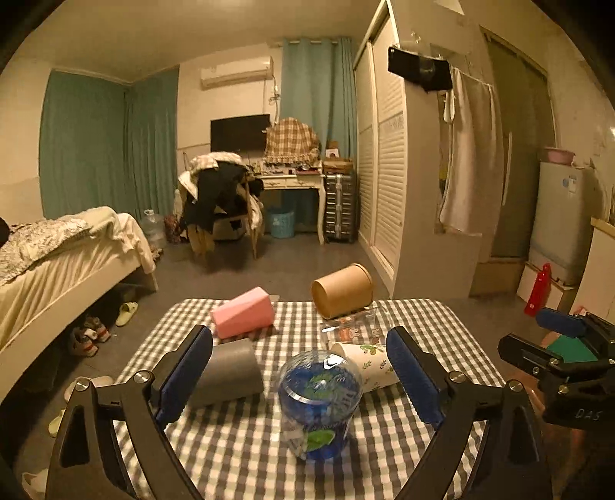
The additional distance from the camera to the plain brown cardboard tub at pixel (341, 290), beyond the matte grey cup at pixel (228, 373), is 16 cm.
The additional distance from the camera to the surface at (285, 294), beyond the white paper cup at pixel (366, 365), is 129 cm.
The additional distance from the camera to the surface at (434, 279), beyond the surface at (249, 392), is 106 cm.
